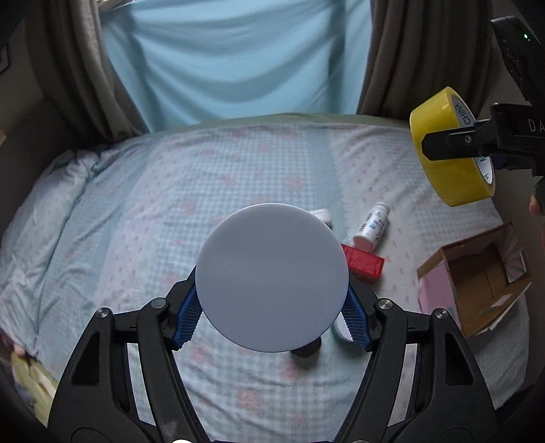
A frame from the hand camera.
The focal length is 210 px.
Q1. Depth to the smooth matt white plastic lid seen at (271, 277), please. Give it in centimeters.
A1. 8.3 cm, roughly.

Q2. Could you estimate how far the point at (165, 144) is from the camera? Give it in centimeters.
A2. 67.0 cm, roughly.

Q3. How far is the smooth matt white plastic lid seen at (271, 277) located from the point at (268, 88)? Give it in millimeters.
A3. They're about 958 mm apart.

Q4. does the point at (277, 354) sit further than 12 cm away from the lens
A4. Yes

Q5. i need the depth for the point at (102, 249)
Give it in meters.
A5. Somewhere near 0.427 m.

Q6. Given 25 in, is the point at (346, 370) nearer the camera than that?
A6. Yes

